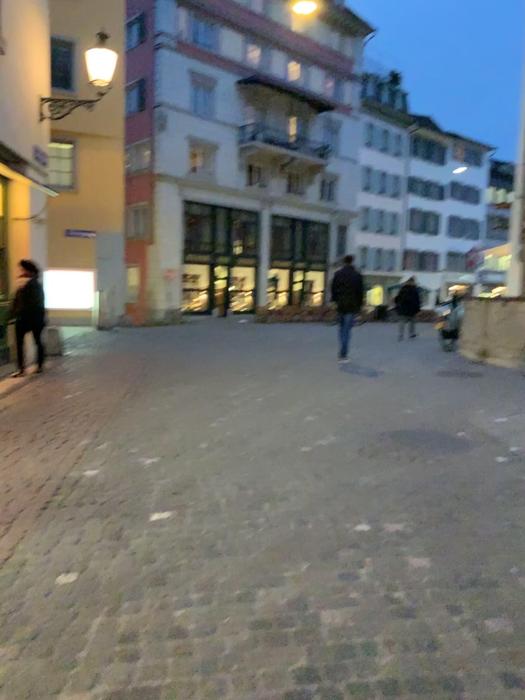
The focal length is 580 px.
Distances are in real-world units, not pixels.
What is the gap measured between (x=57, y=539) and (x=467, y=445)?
11.2 feet

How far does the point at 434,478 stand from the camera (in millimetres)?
4047

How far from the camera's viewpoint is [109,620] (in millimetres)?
2283

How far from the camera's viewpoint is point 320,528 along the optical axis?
10.3ft

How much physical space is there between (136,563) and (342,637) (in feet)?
3.53

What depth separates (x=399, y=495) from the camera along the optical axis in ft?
12.1

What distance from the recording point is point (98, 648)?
6.92 feet

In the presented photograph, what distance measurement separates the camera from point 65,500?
3.56 metres

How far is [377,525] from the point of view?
3191mm

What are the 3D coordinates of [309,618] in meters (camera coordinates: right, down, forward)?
(0.19, 1.08, 2.27)

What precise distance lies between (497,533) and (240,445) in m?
2.13

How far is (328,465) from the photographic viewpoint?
167 inches

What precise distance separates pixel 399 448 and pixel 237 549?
7.36ft

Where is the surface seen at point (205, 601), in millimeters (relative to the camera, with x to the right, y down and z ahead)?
(-233, 1073, 2396)

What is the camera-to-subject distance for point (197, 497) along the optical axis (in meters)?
3.57

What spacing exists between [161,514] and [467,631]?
1.77 m

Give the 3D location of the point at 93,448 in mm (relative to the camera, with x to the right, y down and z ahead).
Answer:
(-1337, 842, 4594)
